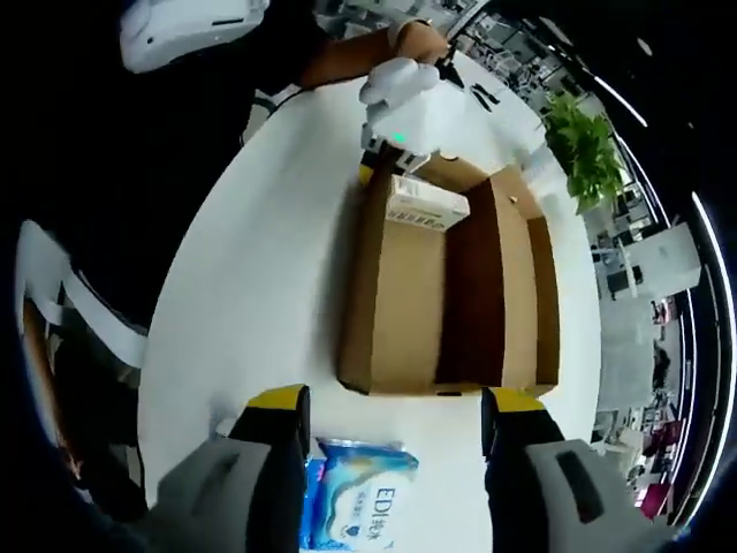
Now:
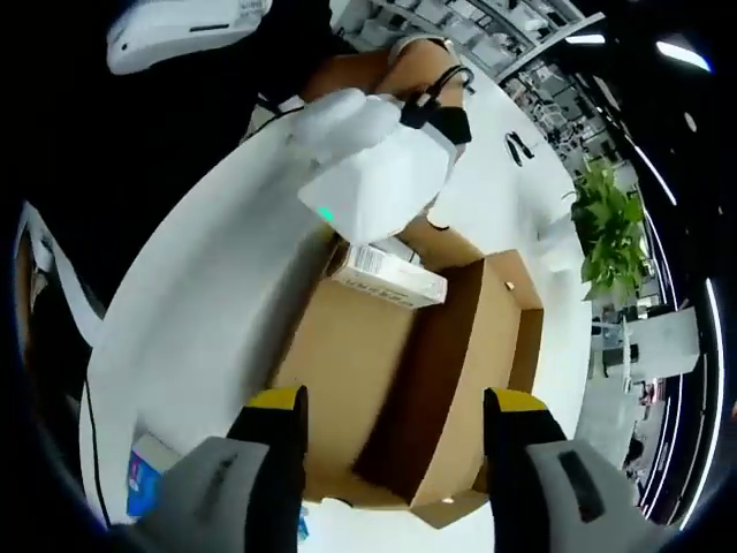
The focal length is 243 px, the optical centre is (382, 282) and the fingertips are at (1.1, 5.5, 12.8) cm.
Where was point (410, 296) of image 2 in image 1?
[443, 215]
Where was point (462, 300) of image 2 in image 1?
[482, 212]
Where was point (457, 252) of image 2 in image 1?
[468, 176]
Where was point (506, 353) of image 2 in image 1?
[527, 257]
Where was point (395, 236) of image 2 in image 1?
[415, 172]
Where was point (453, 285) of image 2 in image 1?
[472, 202]
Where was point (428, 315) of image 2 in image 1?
[459, 230]
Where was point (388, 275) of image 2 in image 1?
[426, 196]
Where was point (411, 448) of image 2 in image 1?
[484, 349]
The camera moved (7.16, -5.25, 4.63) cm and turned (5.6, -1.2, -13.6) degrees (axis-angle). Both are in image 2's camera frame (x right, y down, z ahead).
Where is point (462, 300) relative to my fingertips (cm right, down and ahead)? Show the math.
In image 1: (482, 212)
Lens distortion: too large to triangulate
Depth by eye ≈ 27.0 cm
Right of the camera ≈ 9.2 cm
Down from the camera ≈ 2.0 cm
Offset = (right, down, depth) - fingertips = (9.2, 2.0, 27.0) - (1.1, 5.5, 12.8) = (8.1, -3.5, 14.2) cm
If I closed now, would that point be between the fingertips? no
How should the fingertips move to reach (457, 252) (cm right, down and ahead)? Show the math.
In image 1: (468, 176)
Lens distortion: too large to triangulate
Depth by eye ≈ 27.8 cm
Right of the camera ≈ 8.9 cm
Down from the camera ≈ -3.5 cm
Offset = (right, down, depth) - fingertips = (8.9, -3.5, 27.8) - (1.1, 5.5, 12.8) = (7.8, -9.0, 15.0) cm
If I closed now, would that point be between the fingertips? no
